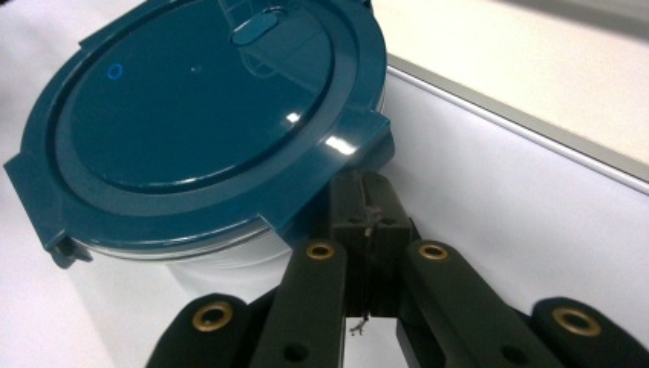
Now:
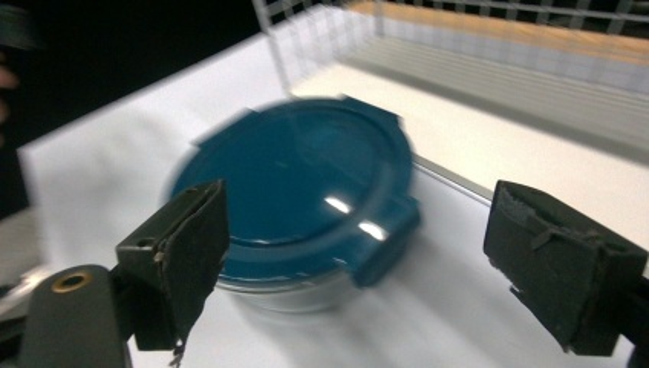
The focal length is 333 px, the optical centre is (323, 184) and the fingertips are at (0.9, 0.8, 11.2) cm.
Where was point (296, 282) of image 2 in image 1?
[209, 244]
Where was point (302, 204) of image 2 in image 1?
[224, 124]
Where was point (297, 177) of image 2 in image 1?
[220, 85]
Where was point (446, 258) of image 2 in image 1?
[427, 190]
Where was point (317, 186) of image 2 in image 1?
[247, 97]
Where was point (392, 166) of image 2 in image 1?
[354, 63]
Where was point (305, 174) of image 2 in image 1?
[230, 81]
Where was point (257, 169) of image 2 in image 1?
[163, 76]
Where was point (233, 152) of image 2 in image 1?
[128, 53]
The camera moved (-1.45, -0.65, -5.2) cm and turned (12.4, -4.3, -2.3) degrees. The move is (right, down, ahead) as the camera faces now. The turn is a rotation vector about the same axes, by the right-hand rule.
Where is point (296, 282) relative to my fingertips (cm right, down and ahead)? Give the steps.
In image 1: (209, 244)
Lens distortion: small
Without the rotation = (209, 244) rotated by (-12.4, 4.3, 2.3) degrees = (226, 316)
Shift in x = 226 − 296 = -70 px
Pixels from centre = 226 − 323 = -97 px
Depth = (focal length × move right − pixels from centre × move ahead) ÷ shift = (333 × (-1.45) − (-97) × (-5.2)) ÷ (-70) = (-482.85 − 504.4) ÷ (-70) = -987.25 ÷ (-70) = 14.1 cm
Right of the camera = (x − centre x) × depth ÷ focal length = (296 − 323) × 14.1 ÷ 333 = -1.1 cm
Down from the camera = (y − centre y) × depth ÷ focal length = (282 − 184) × 14.1 ÷ 333 = 4.1 cm
From the fingertips = (right, down, depth) − fingertips = (-1.1, 4.1, 14.1) − (0.9, 0.8, 11.2) = (-2.0, 3.3, 2.9) cm
Would the fingertips close on that exact spot? no
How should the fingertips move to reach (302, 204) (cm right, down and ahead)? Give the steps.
In image 1: (224, 124)
Lens distortion: small
Without the rotation = (224, 124) rotated by (-12.4, 4.3, 2.3) degrees = (253, 194)
Shift in x = 253 − 302 = -49 px
Pixels from centre = 253 − 323 = -70 px
Depth = (focal length × move right − pixels from centre × move ahead) ÷ shift = (333 × (-1.45) − (-70) × (-5.2)) ÷ (-49) = (-482.85 − 364) ÷ (-49) = -846.85 ÷ (-49) = 17.3 cm
Right of the camera = (x − centre x) × depth ÷ focal length = (302 − 323) × 17.3 ÷ 333 = -1.1 cm
Down from the camera = (y − centre y) × depth ÷ focal length = (204 − 184) × 17.3 ÷ 333 = 1.0 cm
From the fingertips = (right, down, depth) − fingertips = (-1.1, 1.0, 17.3) − (0.9, 0.8, 11.2) = (-2.0, 0.2, 6.1) cm
Would the fingertips close on that exact spot? no
